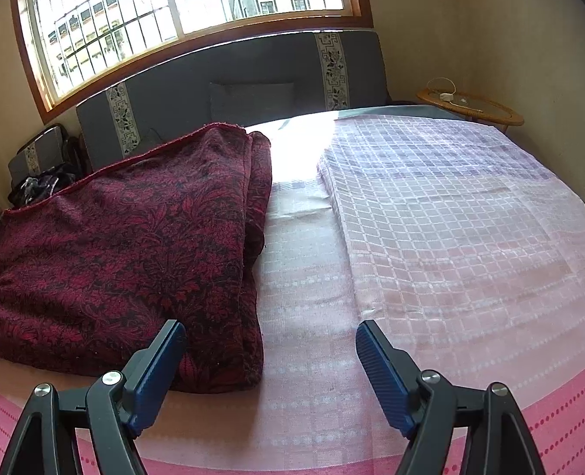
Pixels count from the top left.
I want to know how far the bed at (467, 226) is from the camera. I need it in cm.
approximately 19.2 cm

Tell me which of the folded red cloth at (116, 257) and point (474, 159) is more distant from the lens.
point (474, 159)

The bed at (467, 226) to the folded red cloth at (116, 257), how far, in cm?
approximately 27.5 cm

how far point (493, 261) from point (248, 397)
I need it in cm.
approximately 19.1 cm

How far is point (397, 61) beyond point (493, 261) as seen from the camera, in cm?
approximately 91.3 cm

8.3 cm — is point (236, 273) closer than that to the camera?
no

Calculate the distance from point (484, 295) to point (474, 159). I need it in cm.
approximately 22.5 cm

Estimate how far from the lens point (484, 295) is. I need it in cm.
approximately 14.2 cm

